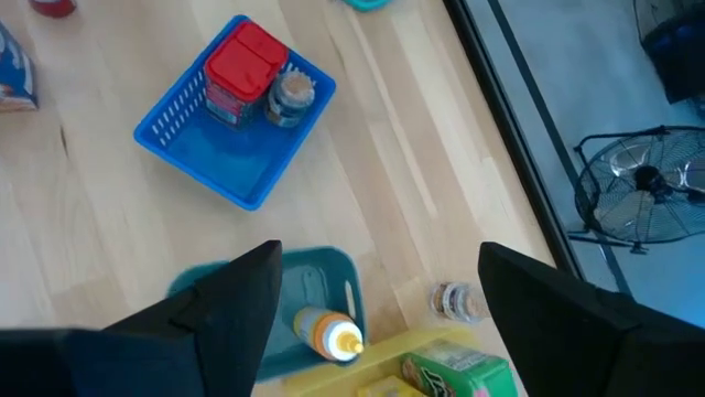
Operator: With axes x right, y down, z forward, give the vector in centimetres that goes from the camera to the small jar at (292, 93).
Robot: (-5.4, -9.5, 32.8)
